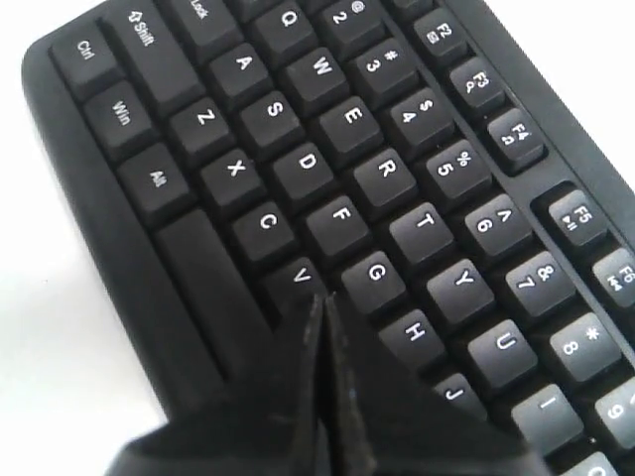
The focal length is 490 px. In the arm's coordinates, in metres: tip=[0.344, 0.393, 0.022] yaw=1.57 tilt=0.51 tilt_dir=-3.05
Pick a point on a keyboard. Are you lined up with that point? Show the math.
Keyboard: pixel (259, 156)
Spot straight below the gripper: (323, 349)
Error right in the picture ≈ -0.020 m
Error up in the picture ≈ 0.055 m
Picture right, in the arm's axes = (cos(yaw), sin(yaw)) = (cos(1.57), sin(1.57)) = (0.001, 1.000)
Picture up, in the arm's axes = (-sin(yaw), cos(yaw)) = (-1.000, 0.001)
Move = error right × picture right + error up × picture up = -0.020 × (0.001, 1.000) + 0.055 × (-1.000, 0.001) = (-0.055, -0.020) m
Target = tip + move = (0.344, 0.393) + (-0.055, -0.020) = (0.289, 0.373) m
Distance to move = √((-0.055)² + (-0.020)²) = 0.059 m
Lined up (within 0.02 m)? 0.059 ≥ 0.02, so no
